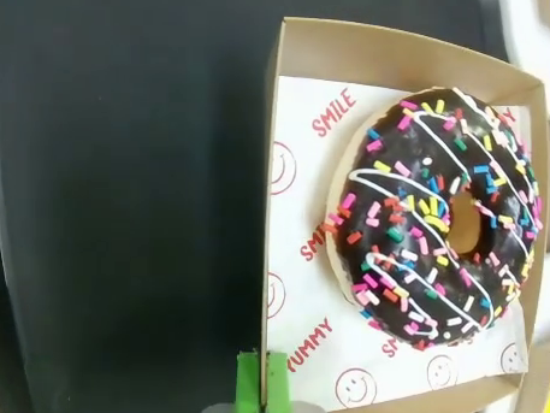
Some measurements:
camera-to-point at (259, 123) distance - 17 centimetres
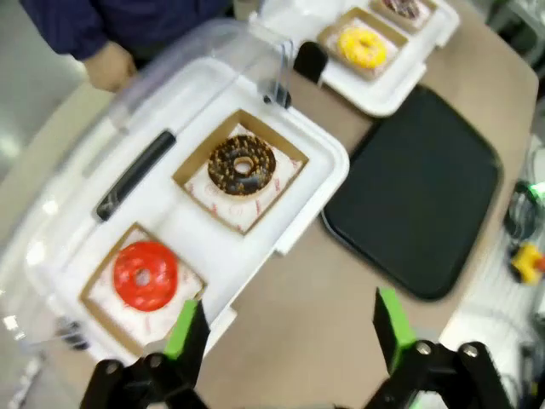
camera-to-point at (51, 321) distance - 31 centimetres
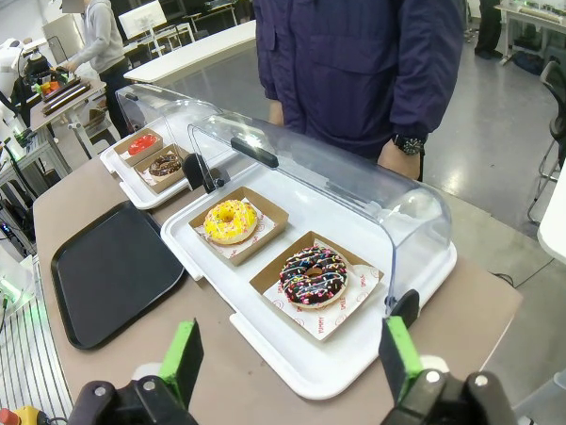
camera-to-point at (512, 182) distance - 155 centimetres
